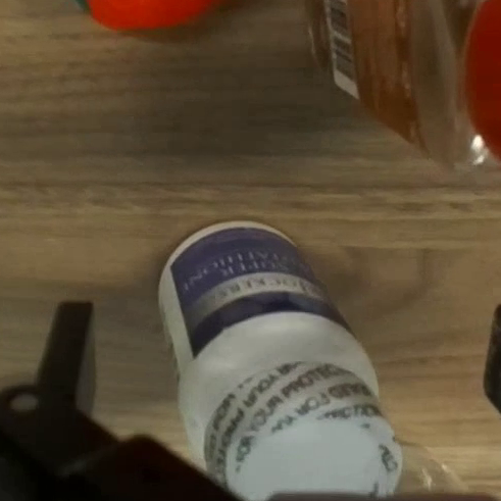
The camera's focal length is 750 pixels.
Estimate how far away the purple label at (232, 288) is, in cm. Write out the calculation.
True size ≈ 3.6 cm
Endpoints: (178, 298), (313, 274)
Size in the image = √((313 - 178)² + (298 - 274)²) = 137 px
Distance from the camera = focal length · true size / size in the image = 750 · 3.6 / 137 = 19.7 cm
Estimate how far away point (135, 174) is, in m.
0.21
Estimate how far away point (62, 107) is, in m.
0.20
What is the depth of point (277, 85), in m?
0.21
